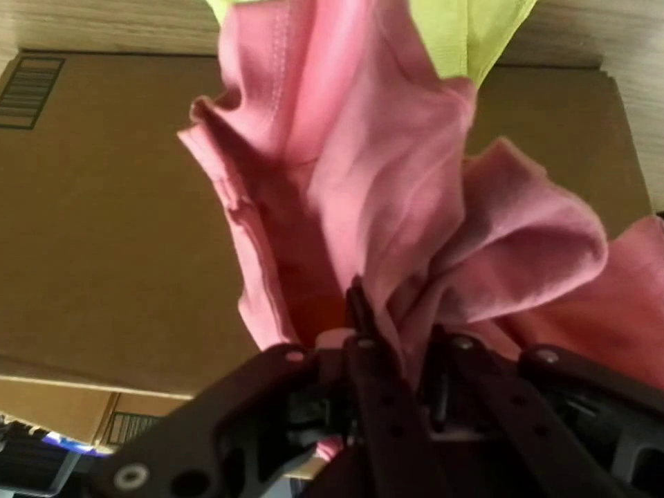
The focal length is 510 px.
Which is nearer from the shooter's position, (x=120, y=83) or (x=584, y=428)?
(x=584, y=428)

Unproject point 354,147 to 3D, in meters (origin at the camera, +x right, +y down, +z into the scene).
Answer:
(0.006, -0.028, 0.143)

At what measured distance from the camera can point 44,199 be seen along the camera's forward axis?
32.7 cm

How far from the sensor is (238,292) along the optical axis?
0.960 ft

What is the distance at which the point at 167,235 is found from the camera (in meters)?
0.313

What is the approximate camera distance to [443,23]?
32.2cm

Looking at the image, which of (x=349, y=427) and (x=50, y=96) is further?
(x=50, y=96)

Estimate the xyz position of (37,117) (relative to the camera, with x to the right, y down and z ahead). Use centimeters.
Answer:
(-22.0, -9.8, 36.4)

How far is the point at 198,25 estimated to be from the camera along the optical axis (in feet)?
1.221

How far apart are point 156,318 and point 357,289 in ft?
0.572

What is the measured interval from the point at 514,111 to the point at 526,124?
0.045 ft

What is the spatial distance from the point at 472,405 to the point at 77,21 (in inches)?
15.93

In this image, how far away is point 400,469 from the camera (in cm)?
7.8

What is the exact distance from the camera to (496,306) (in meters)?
0.134

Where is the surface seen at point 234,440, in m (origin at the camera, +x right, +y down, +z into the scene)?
(-0.018, 0.036, 0.094)

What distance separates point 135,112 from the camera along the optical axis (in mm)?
365

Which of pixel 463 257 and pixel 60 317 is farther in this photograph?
pixel 60 317

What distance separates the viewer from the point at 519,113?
36.2 centimetres

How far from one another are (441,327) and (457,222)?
0.030m

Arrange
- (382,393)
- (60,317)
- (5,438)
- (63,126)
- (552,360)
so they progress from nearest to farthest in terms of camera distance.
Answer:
(382,393), (552,360), (60,317), (63,126), (5,438)

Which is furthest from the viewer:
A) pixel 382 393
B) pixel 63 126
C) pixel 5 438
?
pixel 5 438

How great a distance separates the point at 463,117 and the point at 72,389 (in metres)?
0.523

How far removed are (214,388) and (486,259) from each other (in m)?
0.077
